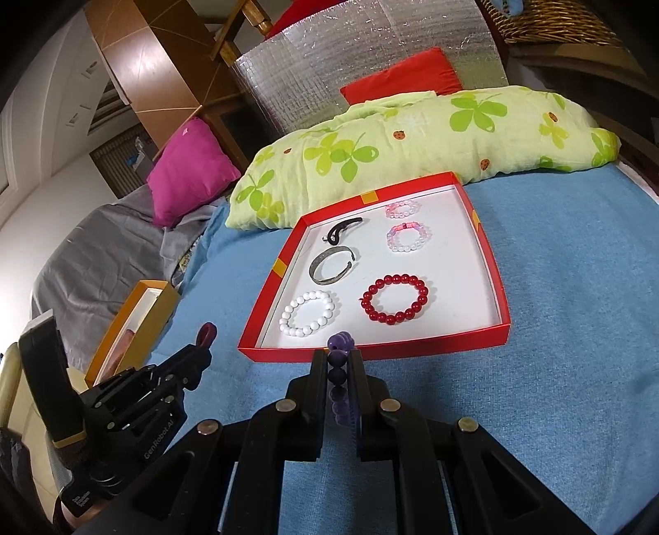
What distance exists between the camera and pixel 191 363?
0.180 metres

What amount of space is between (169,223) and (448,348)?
0.938 meters

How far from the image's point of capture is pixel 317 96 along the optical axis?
2.583 ft

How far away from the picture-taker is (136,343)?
444 millimetres

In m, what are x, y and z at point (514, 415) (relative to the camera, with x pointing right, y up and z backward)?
(0.125, -0.087, -0.126)

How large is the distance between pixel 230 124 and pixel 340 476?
3.776 ft

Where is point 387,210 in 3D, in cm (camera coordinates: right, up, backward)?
(7.9, 11.6, -35.0)

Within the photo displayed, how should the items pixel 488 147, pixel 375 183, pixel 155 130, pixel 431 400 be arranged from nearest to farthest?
pixel 431 400
pixel 488 147
pixel 375 183
pixel 155 130

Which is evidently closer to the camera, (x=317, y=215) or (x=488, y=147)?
(x=488, y=147)

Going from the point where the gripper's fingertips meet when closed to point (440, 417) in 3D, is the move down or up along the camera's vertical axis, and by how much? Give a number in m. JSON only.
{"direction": "down", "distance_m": 0.055}

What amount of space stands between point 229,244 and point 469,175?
0.573m

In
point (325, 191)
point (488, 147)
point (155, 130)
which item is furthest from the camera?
point (155, 130)

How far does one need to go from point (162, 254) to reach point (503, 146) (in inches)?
36.02

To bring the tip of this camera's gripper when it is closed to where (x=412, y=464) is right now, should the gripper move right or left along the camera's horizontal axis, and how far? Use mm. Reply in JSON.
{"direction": "right", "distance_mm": 19}

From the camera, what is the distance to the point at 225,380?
0.283 m

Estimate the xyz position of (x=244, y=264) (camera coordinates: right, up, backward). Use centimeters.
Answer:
(-18.1, 5.2, -48.6)

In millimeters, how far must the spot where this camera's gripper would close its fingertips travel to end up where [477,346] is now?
119

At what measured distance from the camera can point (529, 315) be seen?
0.548 ft

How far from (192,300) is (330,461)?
1.562ft

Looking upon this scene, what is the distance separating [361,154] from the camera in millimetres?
374

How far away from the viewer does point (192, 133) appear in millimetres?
698

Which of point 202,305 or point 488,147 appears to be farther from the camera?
point 202,305

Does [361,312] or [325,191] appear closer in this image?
[361,312]

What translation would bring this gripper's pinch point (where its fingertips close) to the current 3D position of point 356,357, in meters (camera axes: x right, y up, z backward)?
(0.009, 0.006, 0.016)

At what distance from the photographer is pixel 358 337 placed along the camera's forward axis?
0.776 feet

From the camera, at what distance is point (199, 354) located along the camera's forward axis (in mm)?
190

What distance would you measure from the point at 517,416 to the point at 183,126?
1.178m
